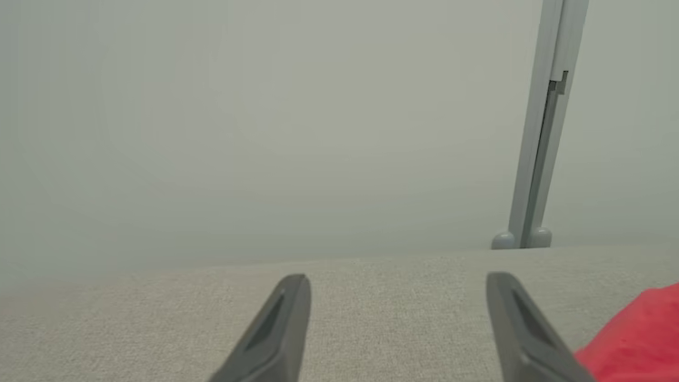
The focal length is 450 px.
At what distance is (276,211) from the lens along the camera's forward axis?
72.3cm

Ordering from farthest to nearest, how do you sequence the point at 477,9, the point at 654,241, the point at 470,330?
the point at 654,241, the point at 477,9, the point at 470,330

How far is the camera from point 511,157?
0.694 metres

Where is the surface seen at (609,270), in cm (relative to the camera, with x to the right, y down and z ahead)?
(25.3, 7.2, 38.3)

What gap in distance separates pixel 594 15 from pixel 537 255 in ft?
1.320

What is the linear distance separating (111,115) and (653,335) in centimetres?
68.1

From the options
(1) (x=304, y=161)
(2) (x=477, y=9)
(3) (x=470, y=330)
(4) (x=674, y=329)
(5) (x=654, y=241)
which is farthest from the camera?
(5) (x=654, y=241)

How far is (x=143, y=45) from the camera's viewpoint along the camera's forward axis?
25.06 inches

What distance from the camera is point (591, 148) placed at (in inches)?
27.32

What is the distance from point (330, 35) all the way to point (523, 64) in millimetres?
274

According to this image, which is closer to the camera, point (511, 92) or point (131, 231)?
point (511, 92)

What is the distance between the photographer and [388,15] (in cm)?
62.1

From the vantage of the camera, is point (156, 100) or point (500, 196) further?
point (500, 196)

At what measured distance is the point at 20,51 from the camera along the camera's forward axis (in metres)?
0.636

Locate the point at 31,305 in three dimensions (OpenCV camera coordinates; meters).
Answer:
(-0.267, 0.100, 0.414)

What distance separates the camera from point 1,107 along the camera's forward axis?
66.3cm

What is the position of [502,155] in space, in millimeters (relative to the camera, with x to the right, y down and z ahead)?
(257, -57, 692)

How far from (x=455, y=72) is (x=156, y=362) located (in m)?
0.528

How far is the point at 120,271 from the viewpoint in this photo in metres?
0.752

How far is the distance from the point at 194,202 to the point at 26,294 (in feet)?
0.981

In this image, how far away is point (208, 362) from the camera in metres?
0.305

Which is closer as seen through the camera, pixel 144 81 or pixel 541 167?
pixel 144 81

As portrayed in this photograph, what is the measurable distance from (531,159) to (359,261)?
40.7 cm
